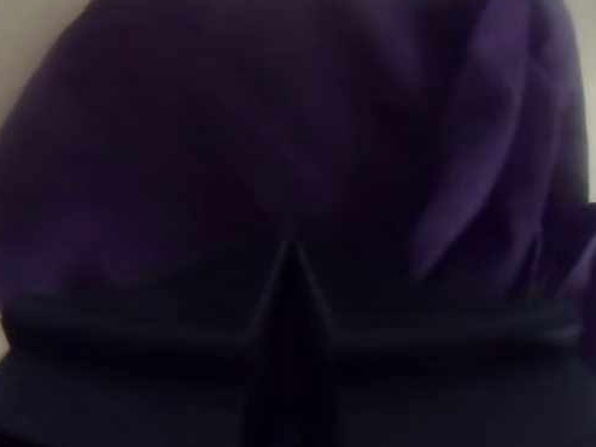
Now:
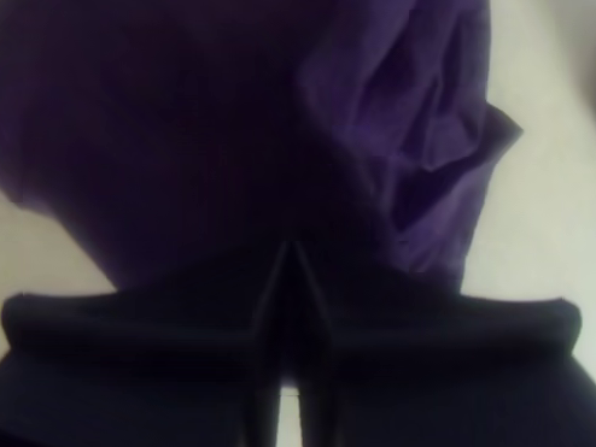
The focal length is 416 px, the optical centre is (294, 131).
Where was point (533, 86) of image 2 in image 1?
out of view
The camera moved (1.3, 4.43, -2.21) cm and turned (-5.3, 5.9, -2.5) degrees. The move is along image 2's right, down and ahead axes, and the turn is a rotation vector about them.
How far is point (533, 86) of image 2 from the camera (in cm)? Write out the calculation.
Match in image 1: out of view, so can't triangulate
Estimated depth ~ 22.7 cm
